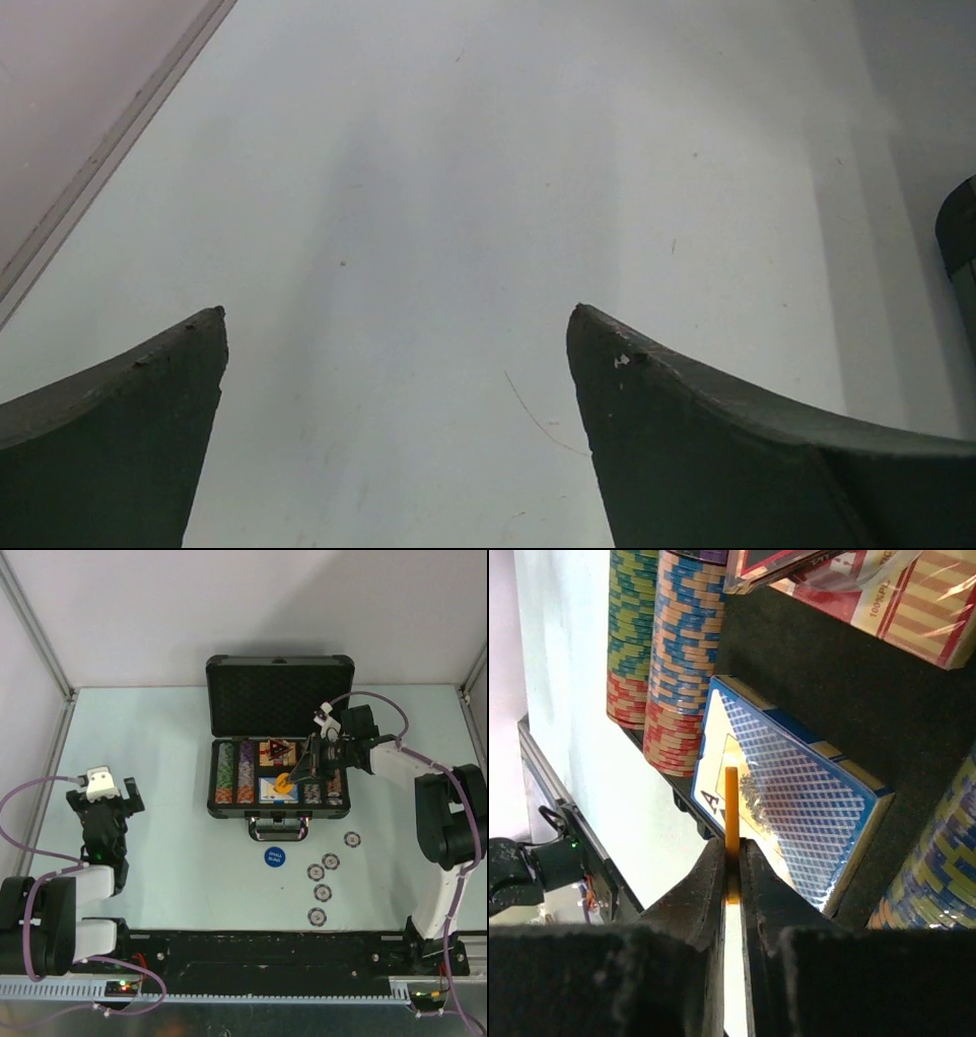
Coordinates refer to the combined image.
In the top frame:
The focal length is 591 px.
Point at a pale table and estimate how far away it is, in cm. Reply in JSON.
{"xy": [433, 126], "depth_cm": 33.6}
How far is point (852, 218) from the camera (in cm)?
29.1
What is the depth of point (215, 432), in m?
0.242
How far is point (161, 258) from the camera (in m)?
0.292
